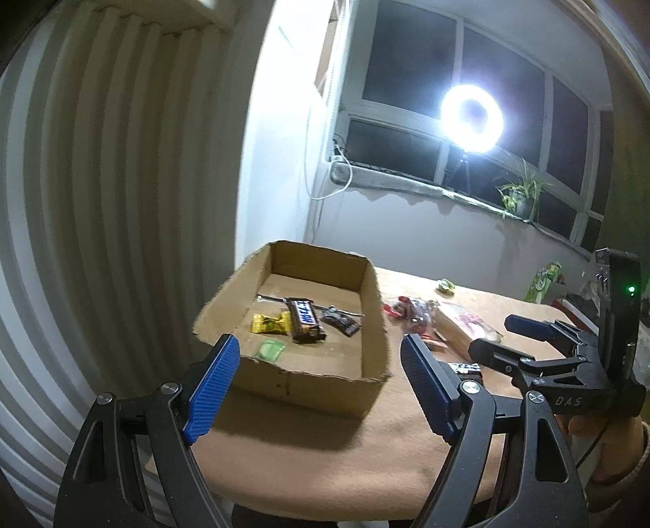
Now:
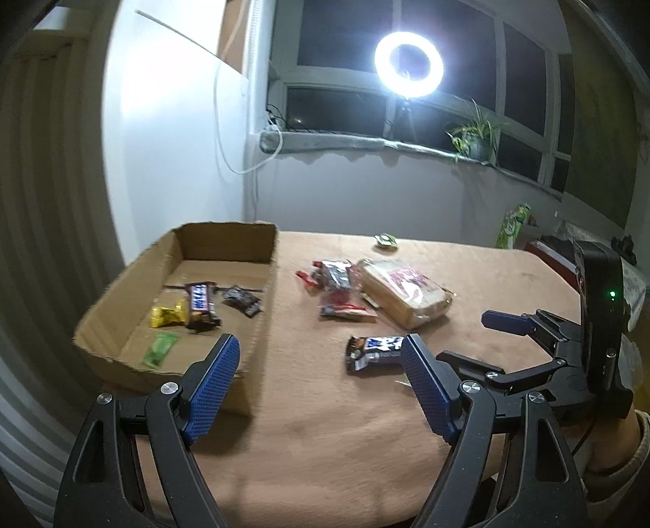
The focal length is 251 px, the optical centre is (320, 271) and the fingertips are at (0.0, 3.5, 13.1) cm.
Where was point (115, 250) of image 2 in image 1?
[227, 252]
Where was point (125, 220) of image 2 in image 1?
[242, 225]
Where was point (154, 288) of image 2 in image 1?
[250, 296]
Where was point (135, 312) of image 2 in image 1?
[236, 316]
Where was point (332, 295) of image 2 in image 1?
[415, 326]
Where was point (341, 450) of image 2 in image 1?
[430, 445]
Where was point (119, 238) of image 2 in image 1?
[236, 241]
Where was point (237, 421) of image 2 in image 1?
[351, 422]
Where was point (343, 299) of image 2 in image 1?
[421, 330]
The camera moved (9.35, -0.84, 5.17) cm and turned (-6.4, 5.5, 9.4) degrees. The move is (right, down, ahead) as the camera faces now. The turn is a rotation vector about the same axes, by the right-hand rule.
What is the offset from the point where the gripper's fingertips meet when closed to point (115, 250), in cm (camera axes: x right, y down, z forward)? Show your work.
Match in image 1: (227, 252)
Lens distortion: too large to triangulate
Estimated depth ≈ 21.4 cm
Right of the camera ≈ -23.3 cm
Down from the camera ≈ -2.4 cm
From the fingertips = (right, down, depth) − fingertips = (-23.3, -2.4, 21.4) − (0.0, 3.5, 13.1) = (-23.3, -5.9, 8.3) cm
Between the fingers? no
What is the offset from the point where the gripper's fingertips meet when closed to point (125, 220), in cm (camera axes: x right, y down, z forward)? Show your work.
Match in image 1: (242, 225)
Lens distortion: too large to triangulate
Estimated depth ≈ 22.0 cm
Right of the camera ≈ -22.5 cm
Down from the camera ≈ -5.9 cm
From the fingertips = (right, down, depth) − fingertips = (-22.5, -5.9, 22.0) − (0.0, 3.5, 13.1) = (-22.5, -9.4, 8.9) cm
Between the fingers? no
